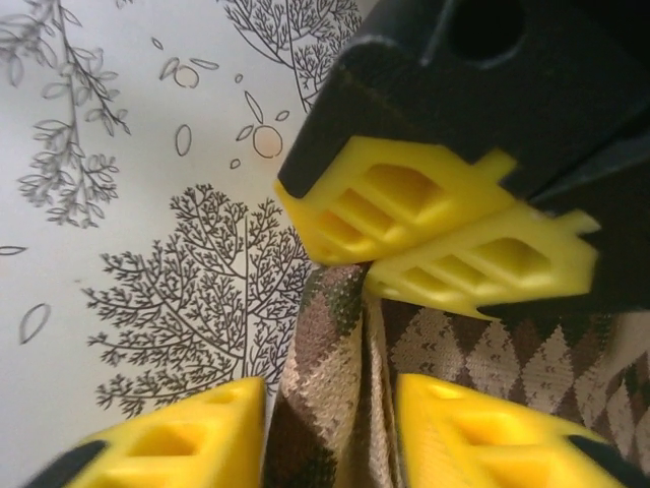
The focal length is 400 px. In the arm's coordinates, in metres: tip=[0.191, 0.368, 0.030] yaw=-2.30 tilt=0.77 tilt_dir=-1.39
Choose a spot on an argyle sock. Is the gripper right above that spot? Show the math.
Argyle sock: pixel (335, 367)
Going straight down, the gripper lands at: (333, 395)
Error right in the image ≈ -0.002 m
Error up in the image ≈ 0.006 m
Image right, in the arm's axes = (cos(yaw), sin(yaw)) = (cos(-2.30), sin(-2.30)) = (-0.666, -0.746)
Image up, in the arm's axes = (-sin(yaw), cos(yaw)) = (0.746, -0.666)
Move = error right × image right + error up × image up = -0.002 × (-0.666, -0.746) + 0.006 × (0.746, -0.666) = (0.006, -0.003) m
Goal = tip + move = (0.191, 0.368) + (0.006, -0.003) = (0.197, 0.365) m
Length of the move = √(0.006² + (-0.003)²) = 0.007 m
Lined up (within 0.02 m)? 0.007 < 0.02, so yes
